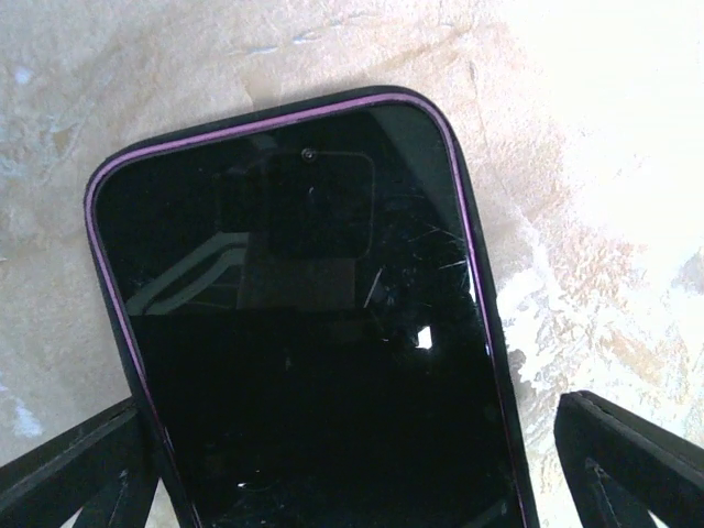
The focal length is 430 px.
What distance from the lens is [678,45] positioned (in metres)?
0.10

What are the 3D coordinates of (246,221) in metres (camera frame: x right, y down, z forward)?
(-0.021, -0.008, 0.083)

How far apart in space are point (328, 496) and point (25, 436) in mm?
69

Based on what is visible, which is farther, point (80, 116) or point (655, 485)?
point (80, 116)

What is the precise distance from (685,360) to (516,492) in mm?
61

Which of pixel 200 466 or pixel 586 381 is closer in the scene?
pixel 200 466

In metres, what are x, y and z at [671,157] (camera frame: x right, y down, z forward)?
(0.081, -0.027, 0.108)

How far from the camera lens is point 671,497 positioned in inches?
2.44

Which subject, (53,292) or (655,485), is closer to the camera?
(655,485)

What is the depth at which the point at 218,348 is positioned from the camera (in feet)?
0.28

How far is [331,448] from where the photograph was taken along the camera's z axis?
0.09m

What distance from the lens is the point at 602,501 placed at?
8.0 cm

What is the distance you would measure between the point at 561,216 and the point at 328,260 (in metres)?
0.06

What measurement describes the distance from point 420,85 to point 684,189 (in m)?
0.07

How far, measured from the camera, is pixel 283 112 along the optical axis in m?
0.08

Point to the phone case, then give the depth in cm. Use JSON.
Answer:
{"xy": [297, 264], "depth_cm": 8.5}

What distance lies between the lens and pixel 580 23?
0.10m

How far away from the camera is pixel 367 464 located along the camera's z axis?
9.3 centimetres
